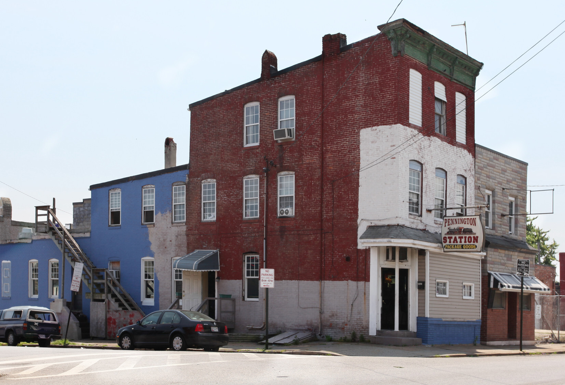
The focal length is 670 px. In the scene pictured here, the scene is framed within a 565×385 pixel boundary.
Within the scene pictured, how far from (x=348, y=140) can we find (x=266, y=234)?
5186 millimetres

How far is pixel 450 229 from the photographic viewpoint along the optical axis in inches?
964

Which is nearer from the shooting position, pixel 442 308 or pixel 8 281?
pixel 442 308

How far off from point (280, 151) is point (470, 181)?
8101 millimetres

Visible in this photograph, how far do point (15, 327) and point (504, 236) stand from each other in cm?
2161

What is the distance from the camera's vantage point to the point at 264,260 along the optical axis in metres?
26.9

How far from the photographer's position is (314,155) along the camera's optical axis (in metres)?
26.2

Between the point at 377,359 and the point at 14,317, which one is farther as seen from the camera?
the point at 14,317

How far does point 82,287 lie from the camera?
3393cm

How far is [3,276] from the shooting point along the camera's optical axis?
3833 cm

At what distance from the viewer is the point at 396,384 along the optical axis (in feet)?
39.4

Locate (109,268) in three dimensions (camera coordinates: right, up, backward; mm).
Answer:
(-8649, -3796, -33348)

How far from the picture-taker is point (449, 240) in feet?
80.2

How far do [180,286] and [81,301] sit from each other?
686 cm

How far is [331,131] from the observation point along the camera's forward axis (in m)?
25.8

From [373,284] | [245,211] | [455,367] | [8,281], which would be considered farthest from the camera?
[8,281]

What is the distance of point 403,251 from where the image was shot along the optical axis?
2471 centimetres

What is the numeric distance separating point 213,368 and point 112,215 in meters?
20.7

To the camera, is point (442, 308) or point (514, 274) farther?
point (514, 274)

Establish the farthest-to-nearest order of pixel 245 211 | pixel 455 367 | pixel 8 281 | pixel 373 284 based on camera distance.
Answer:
1. pixel 8 281
2. pixel 245 211
3. pixel 373 284
4. pixel 455 367

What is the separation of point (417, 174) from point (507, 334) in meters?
9.57

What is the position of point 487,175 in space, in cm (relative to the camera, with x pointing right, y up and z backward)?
(917, 75, -3025)

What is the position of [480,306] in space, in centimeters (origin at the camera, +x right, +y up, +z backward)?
(814, -470, -2778)
